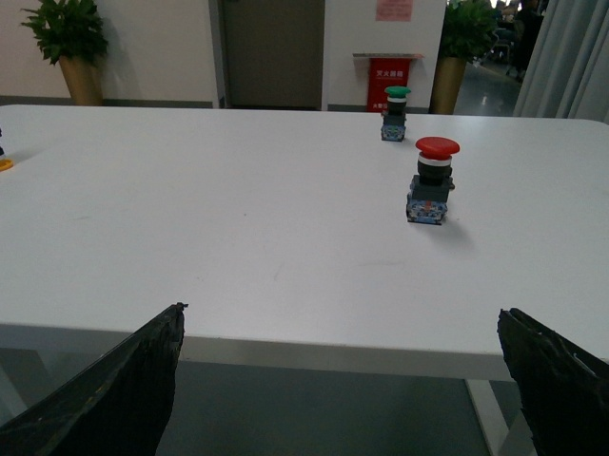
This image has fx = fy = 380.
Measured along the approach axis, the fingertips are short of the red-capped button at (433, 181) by 25.0 cm.
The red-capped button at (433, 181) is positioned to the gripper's right.
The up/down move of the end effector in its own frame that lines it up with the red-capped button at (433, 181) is 6.5 cm down.
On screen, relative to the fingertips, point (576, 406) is lower.
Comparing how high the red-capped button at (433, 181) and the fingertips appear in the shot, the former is higher.
